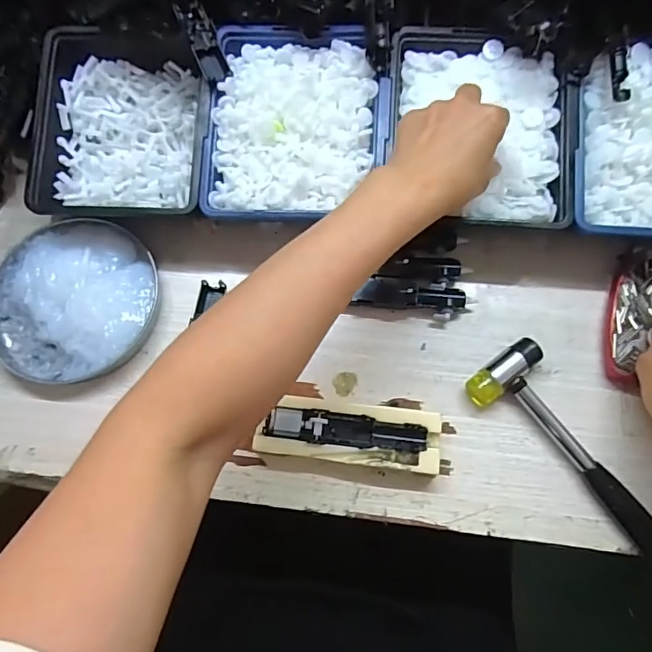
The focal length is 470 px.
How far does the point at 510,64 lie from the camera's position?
37.7cm

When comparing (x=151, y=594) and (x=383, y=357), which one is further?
(x=383, y=357)

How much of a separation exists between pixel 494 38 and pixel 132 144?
32.0 cm

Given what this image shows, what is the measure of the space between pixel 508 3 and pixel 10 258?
46.4 cm

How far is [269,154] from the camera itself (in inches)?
14.97

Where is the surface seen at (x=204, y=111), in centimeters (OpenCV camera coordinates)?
(-10.0, -17.6, 38.5)

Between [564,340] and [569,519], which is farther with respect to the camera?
[564,340]

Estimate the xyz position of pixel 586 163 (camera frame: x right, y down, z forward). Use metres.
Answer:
(0.206, -0.129, 0.372)

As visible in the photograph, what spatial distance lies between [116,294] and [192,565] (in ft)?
0.96

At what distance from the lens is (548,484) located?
357 millimetres

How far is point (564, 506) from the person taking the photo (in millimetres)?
351

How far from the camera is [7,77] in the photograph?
1.363ft

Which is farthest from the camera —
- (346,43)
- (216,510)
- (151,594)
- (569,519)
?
(216,510)

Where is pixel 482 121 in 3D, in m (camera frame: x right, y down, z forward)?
(0.099, -0.129, 0.296)

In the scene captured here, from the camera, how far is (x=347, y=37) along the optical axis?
1.263 ft

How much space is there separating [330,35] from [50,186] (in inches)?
10.44

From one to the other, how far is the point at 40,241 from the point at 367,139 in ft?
0.97

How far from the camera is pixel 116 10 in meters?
0.38

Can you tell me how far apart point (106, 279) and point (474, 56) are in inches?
14.06

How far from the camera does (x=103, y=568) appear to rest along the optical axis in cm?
16.6

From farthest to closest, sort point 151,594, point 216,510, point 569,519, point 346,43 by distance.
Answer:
point 216,510 > point 346,43 > point 569,519 > point 151,594

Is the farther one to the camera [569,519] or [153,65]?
[153,65]

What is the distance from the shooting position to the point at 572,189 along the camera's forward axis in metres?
0.36
